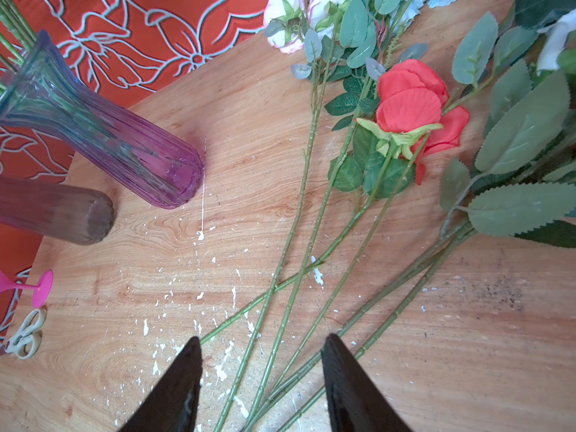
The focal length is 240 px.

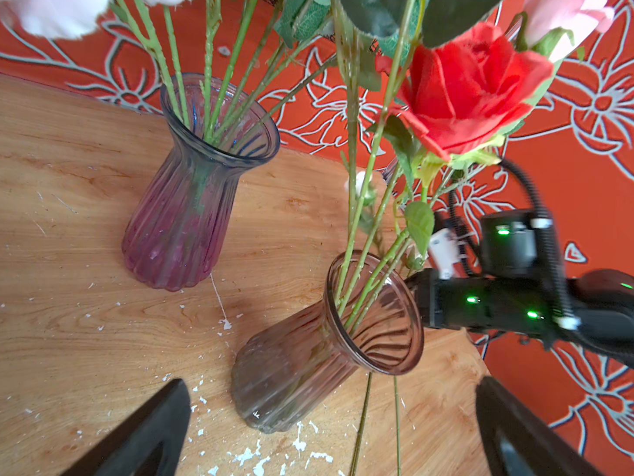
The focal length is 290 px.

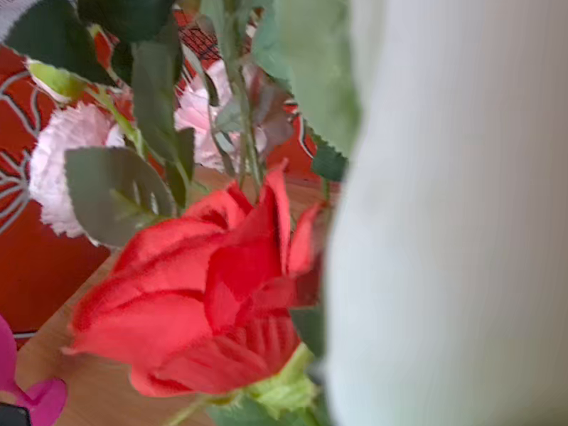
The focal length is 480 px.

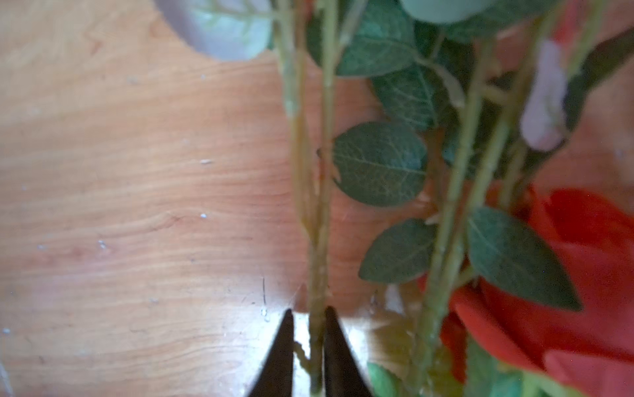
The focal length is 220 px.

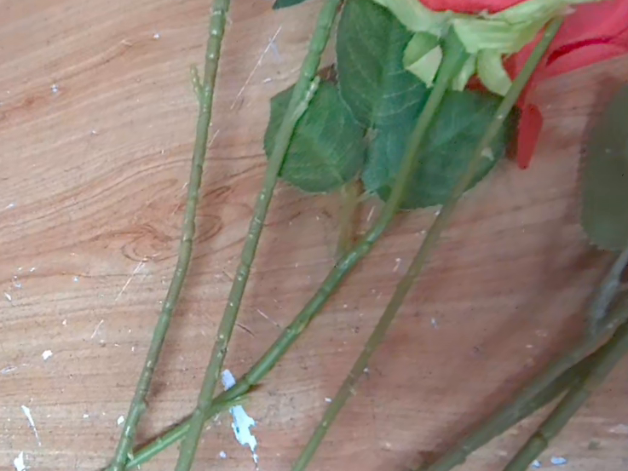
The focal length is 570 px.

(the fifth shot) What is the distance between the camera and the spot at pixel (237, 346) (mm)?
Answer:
219 mm
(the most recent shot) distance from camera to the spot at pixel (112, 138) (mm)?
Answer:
255 mm
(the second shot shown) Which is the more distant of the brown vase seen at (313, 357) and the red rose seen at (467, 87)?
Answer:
the brown vase
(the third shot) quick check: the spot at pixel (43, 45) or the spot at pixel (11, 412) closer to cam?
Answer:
the spot at pixel (43, 45)
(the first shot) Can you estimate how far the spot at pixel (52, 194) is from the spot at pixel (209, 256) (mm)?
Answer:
318 mm
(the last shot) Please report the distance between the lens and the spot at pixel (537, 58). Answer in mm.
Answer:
200 mm
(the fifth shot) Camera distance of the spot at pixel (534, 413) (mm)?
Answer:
197 mm
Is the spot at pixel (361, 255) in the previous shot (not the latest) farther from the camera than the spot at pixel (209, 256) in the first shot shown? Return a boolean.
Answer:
false
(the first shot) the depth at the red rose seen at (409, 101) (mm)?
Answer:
218 mm
